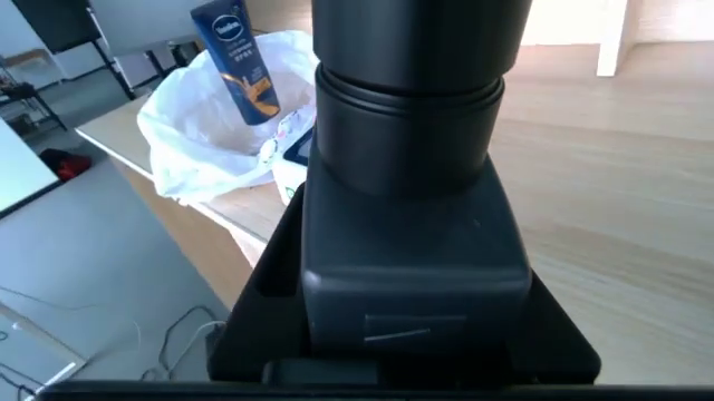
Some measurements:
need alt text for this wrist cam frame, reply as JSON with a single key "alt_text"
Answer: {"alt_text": "Wrist camera view of a black gripper over a wooden table, with a bag and other items near the table edge and a grey floor below"}
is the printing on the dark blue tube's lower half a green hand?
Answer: No, the hand printed on it is orange.
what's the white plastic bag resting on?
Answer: It's on the wooden table, near the edge.
the depth at the bottle at (240, 65) (centimetres)?
Answer: About 49.0 cm from the camera.
